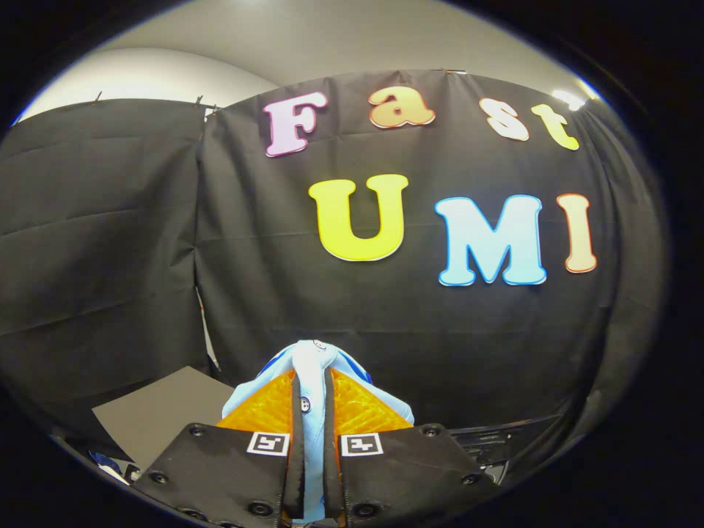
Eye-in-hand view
camera distance difference point (x=328, y=162) vs the flat grey board near (x=160, y=418)	20.8 inches
true distance point (x=484, y=276) to the flat grey board near (x=160, y=418)	35.1 inches
depth to point (x=339, y=429)	2.7 inches
distance between point (x=335, y=277) and point (x=360, y=438)	28.5 inches
sensor-to-point (x=335, y=277) distance	30.8 inches
camera proximity point (x=360, y=438) vs point (x=484, y=276)	point (x=360, y=438)
